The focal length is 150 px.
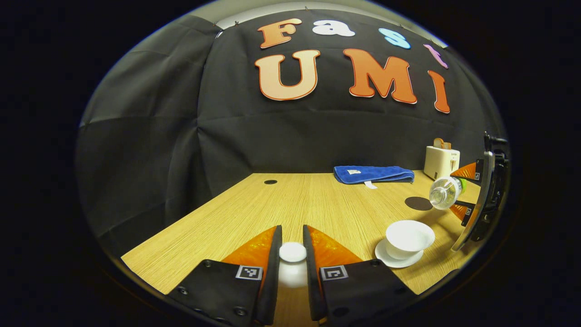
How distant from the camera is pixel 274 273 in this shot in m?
0.066

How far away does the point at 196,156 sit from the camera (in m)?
0.597

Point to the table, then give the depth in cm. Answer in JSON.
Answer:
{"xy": [291, 208], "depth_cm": 37.3}

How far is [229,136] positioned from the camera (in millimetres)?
650

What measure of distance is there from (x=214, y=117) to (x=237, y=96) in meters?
0.165

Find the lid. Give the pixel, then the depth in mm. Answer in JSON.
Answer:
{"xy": [292, 252], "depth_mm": 95}

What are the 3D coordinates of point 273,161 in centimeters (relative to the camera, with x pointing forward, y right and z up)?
(70.6, -8.3, 2.8)

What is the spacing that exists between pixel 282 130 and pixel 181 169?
506mm

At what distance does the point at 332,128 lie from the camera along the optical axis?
613mm

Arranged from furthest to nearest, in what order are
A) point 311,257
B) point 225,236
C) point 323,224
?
point 323,224 > point 225,236 > point 311,257

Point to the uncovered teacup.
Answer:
(409, 236)

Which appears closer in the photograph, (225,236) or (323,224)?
(225,236)

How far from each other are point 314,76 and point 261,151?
0.477m

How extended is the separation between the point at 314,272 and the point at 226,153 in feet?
2.315

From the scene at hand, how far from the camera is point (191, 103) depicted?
0.520m

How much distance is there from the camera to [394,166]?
0.561 metres

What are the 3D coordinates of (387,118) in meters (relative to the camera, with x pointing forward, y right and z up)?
(0.511, 0.438, 0.243)

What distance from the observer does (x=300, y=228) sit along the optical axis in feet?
0.913

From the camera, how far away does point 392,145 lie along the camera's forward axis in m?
0.547

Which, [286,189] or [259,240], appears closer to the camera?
[259,240]
